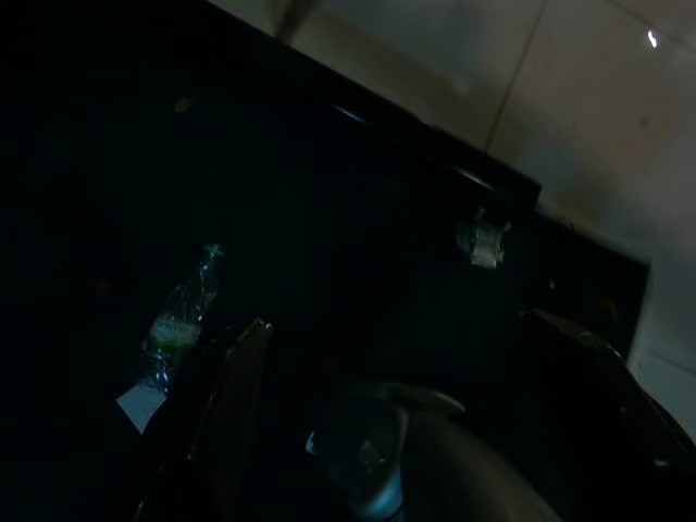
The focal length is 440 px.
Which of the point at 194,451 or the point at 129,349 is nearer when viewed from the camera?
the point at 194,451

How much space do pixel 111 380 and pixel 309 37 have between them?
51.9 cm

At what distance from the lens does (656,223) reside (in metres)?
0.793

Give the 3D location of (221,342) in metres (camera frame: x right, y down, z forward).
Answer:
(-0.028, 0.018, 0.096)

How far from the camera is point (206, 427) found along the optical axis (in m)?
0.073

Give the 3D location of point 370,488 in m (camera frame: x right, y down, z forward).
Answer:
(0.013, 0.162, 0.313)

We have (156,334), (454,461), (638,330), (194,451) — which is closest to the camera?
(194,451)

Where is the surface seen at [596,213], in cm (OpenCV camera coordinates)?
(41.9, -7.9, 75.8)

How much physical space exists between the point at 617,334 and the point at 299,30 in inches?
27.18

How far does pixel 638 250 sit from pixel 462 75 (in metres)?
0.433

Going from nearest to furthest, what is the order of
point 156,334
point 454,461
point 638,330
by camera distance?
point 454,461
point 156,334
point 638,330

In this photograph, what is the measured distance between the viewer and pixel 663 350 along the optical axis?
2.521 feet

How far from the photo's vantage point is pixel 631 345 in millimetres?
743

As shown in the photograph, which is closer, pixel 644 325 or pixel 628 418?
pixel 628 418

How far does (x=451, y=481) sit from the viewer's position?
0.782 feet

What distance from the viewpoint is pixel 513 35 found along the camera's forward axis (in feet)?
2.459

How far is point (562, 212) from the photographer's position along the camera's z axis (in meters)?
0.737

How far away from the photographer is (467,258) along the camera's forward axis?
649mm

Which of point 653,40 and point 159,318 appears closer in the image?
point 159,318

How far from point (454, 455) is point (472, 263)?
0.385 metres

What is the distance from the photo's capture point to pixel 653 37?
32.60 inches

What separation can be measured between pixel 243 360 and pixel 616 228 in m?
0.831

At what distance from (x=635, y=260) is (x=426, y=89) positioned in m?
0.468
